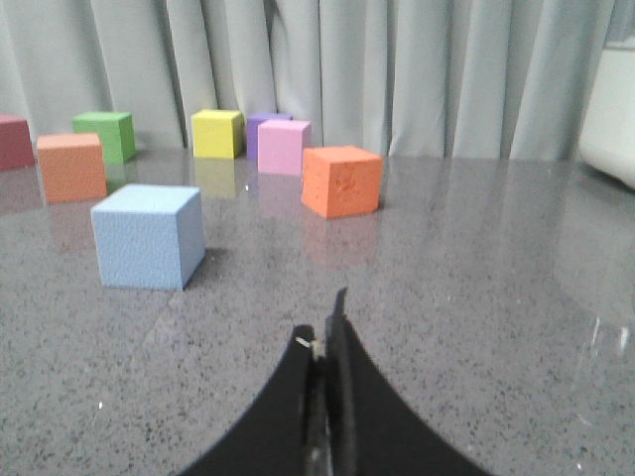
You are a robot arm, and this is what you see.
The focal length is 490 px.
deeper object, the spot at [145, 353] vs the spot at [40, 160]: The spot at [40, 160]
range the spot at [145, 353] to the spot at [364, 229]: 25.2 centimeters
depth of the spot at [118, 289]: 35.9 centimeters
farther from viewpoint the spot at [468, 101] vs the spot at [190, 270]: The spot at [468, 101]
farther one between the spot at [386, 92] and the spot at [364, 229]: The spot at [386, 92]
direct distance the spot at [468, 101]–the spot at [40, 160]: 57.2 centimeters
